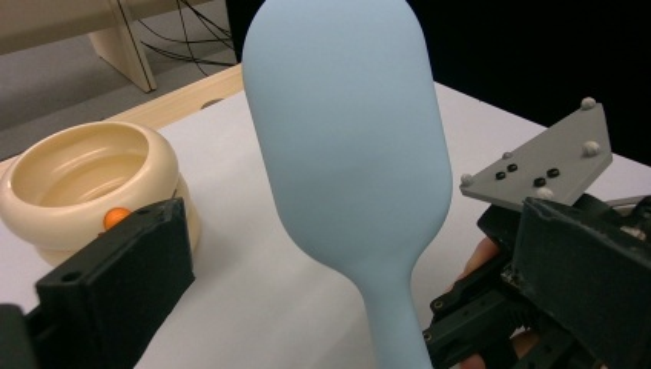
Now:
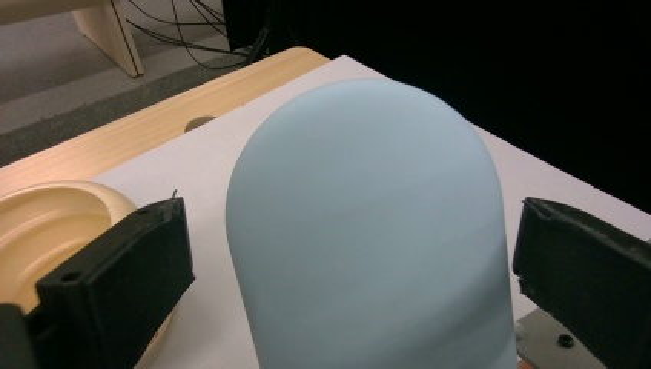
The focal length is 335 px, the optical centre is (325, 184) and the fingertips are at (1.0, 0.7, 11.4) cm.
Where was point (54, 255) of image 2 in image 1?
[102, 190]
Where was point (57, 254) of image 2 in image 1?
[104, 189]
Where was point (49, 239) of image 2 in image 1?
[96, 178]
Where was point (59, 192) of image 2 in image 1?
[106, 131]
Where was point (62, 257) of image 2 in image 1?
[108, 194]
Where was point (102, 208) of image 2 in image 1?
[144, 147]
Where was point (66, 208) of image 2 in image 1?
[112, 147]
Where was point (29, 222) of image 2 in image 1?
[80, 157]
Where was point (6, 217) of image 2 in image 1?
[59, 155]
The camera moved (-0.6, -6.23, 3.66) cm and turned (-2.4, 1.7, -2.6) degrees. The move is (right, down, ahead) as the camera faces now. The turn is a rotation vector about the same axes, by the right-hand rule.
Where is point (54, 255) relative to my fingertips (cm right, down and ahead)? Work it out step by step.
In image 1: (102, 190)
Lens distortion: small
With the camera's turn undone = (102, 190) rotated by (2.4, -1.7, 2.6) degrees = (87, 165)
Parallax in y = 165 - 255 = -90 px
Pixels from centre = 165 - 184 = -19 px
Depth = (focal length * move down - pixels from centre * move ahead) / parallax = (335 * (-6.23) - (-19) * 3.66) / (-90) = (-2087.05 - (-69.54)) / (-90) = -2017.51 / (-90) = 22.4 cm
Right of the camera: about -18.4 cm
Down from the camera: about 4.8 cm
From the fingertips = (right, down, depth) - fingertips = (-18.4, 4.8, 22.4) - (1.0, 0.7, 11.4) = (-19.4, 4.1, 11.0) cm
Would closing now pinch that exact spot? no
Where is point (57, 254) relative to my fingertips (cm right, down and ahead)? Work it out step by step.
In image 1: (104, 189)
Lens distortion: small
With the camera's turn undone = (104, 189) rotated by (2.4, -1.7, 2.6) degrees = (90, 164)
Parallax in y = 164 - 254 = -90 px
Pixels from centre = 164 - 184 = -20 px
Depth = (focal length * move down - pixels from centre * move ahead) / parallax = (335 * (-6.23) - (-20) * 3.66) / (-90) = (-2087.05 - (-73.2)) / (-90) = -2013.85 / (-90) = 22.4 cm
Right of the camera: about -18.2 cm
Down from the camera: about 4.7 cm
From the fingertips = (right, down, depth) - fingertips = (-18.2, 4.7, 22.4) - (1.0, 0.7, 11.4) = (-19.2, 4.0, 11.0) cm
Would closing now pinch that exact spot? no
